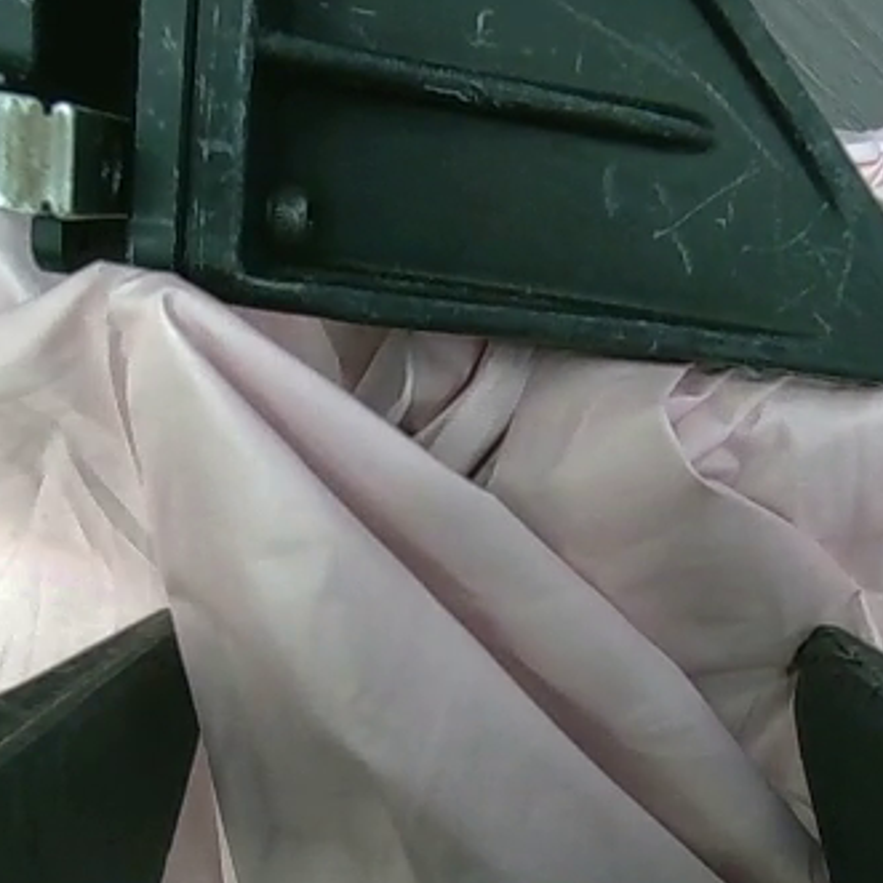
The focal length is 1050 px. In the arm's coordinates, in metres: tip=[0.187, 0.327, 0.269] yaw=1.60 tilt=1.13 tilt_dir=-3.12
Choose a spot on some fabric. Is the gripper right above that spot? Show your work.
Fabric: pixel (494, 596)
Going straight down, the gripper lands at: (494, 642)
Error right in the picture: about 0.000 m
Error up in the picture: about 0.002 m
Picture right, in the arm's axes = (cos(yaw), sin(yaw)) = (cos(1.60), sin(1.60)) = (-0.029, 1.000)
Picture up, in the arm's axes = (-sin(yaw), cos(yaw)) = (-1.000, -0.029)
Move = error right * picture right + error up * picture up = 0.000 * (-0.029, 1.000) + 0.002 * (-1.000, -0.029) = (-0.002, 0.000) m
Target = tip + move = (0.187, 0.327) + (-0.002, 0.000) = (0.185, 0.327) m
Length of the move = sqrt((-0.002)^2 + 0.000^2) = 0.002 m
Lined up (within 0.02 m)? 0.002 < 0.02, so yes
